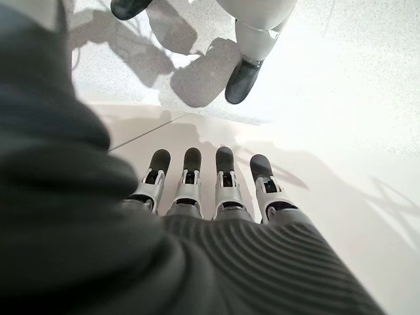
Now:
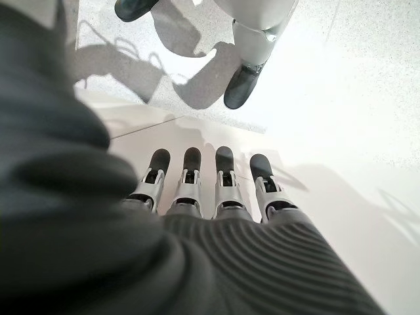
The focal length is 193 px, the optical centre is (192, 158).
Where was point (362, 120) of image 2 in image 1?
[362, 109]
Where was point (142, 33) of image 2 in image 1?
[139, 31]
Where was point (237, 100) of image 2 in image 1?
[238, 94]
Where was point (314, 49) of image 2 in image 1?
[313, 40]
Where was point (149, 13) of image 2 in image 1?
[145, 11]
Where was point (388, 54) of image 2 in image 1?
[386, 43]
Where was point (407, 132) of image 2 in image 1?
[407, 120]
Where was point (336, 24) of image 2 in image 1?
[335, 15]
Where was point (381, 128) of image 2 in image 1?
[381, 116]
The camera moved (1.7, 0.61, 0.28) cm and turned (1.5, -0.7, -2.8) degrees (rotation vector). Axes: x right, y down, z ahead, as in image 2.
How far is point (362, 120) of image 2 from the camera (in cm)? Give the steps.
Match in image 1: (362, 109)
Lens distortion: small
Without the rotation = (362, 109) rotated by (-1.5, 0.7, 2.8) degrees = (367, 122)
Shift in x = 367 - 362 = 5 px, too small to triangulate
Estimated depth: about 50.6 cm
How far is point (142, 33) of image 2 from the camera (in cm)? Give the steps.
Match in image 1: (139, 31)
Lens distortion: small
Without the rotation = (139, 31) rotated by (-1.5, 0.7, 2.8) degrees = (148, 36)
Shift in x = 148 - 142 = 6 px, too small to triangulate
Estimated depth: about 50.8 cm
